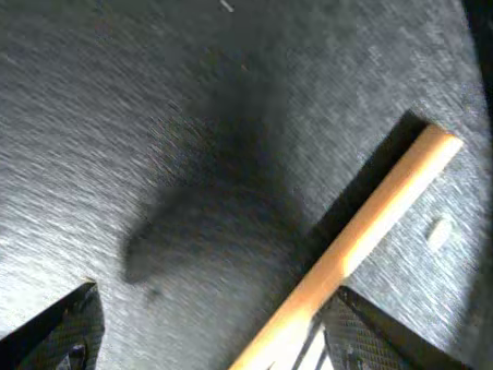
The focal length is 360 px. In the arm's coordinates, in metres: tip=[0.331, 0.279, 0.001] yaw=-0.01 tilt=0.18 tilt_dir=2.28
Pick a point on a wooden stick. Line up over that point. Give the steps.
Wooden stick: pixel (436, 145)
Where the gripper would land: (215, 289)
Offset right in the picture ≈ 0.051 m
Offset up in the picture ≈ 0.045 m
Picture right, in the arm's axes = (cos(yaw), sin(yaw)) = (cos(-0.01), sin(-0.01)) = (1.000, -0.010)
Picture up, in the arm's axes = (-sin(yaw), cos(yaw)) = (0.010, 1.000)
Move = offset right * picture right + offset up * picture up = 0.051 * (1.000, -0.010) + 0.045 * (0.010, 1.000) = (0.051, 0.044) m
Goal = tip + move = (0.331, 0.279) + (0.051, 0.044) = (0.382, 0.323) m
Length of the move = sqrt(0.051^2 + 0.044^2) = 0.067 m
Lined up before moving (within 0.02 m)? 0.067 >= 0.02, so no
